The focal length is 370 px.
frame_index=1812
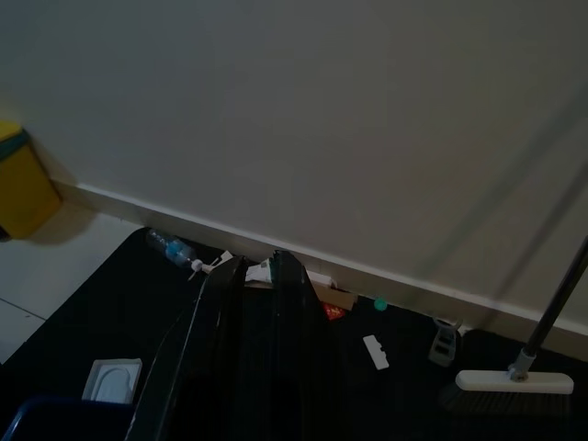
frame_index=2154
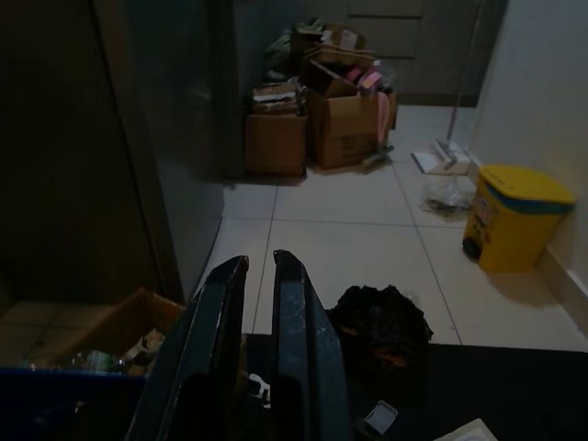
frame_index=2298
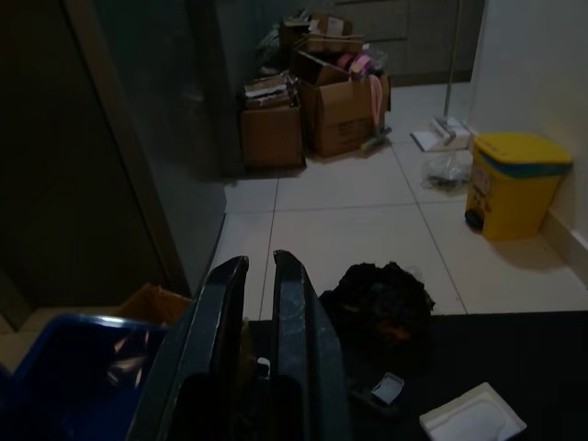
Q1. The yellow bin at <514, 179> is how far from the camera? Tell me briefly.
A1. 44 inches.

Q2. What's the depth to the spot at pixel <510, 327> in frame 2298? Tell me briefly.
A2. About 37 inches.

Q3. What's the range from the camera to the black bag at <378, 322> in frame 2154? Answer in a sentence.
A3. I'd estimate 38 inches.

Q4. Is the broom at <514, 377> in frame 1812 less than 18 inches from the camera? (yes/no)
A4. no

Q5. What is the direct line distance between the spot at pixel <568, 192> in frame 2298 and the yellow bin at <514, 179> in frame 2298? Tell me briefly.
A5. Best guess: 7 inches.

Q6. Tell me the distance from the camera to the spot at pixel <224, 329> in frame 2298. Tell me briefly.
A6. Looks like 3 inches.

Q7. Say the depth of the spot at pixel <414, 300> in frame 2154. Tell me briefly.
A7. Maybe 45 inches.

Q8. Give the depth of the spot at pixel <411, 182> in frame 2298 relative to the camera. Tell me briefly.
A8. Roughly 63 inches.

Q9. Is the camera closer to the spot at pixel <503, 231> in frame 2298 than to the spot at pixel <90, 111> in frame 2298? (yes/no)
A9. no

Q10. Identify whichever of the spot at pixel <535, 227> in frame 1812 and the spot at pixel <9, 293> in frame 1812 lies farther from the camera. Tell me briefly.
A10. The spot at pixel <9, 293> in frame 1812, I'd say.

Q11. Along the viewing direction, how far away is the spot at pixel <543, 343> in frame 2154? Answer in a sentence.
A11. I'd say 40 inches.

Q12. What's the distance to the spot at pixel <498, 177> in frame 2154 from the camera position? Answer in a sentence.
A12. The spot at pixel <498, 177> in frame 2154 sits about 47 inches away.

